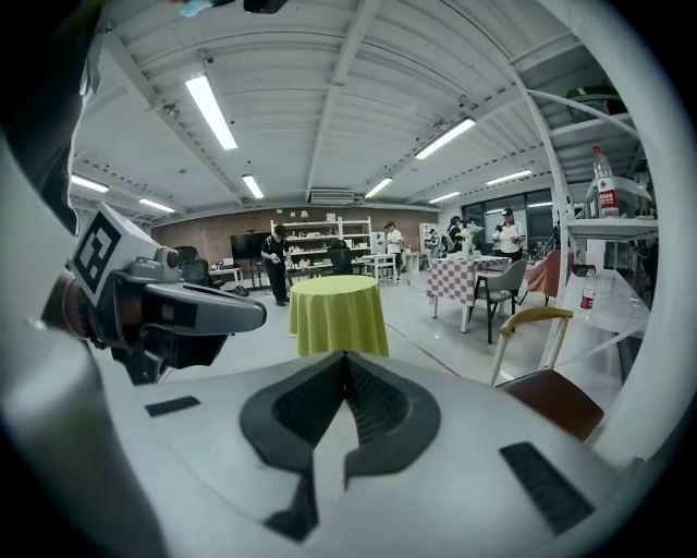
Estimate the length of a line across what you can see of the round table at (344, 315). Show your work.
Real size ~ 61.8 cm
Opposite edges: (288, 316), (382, 315)
Apparent size = sqrt((382 - 288)**2 + (316 - 315)**2) = 94 px
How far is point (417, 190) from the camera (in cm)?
483.6
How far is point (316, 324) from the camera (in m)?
0.911
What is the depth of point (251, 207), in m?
4.541
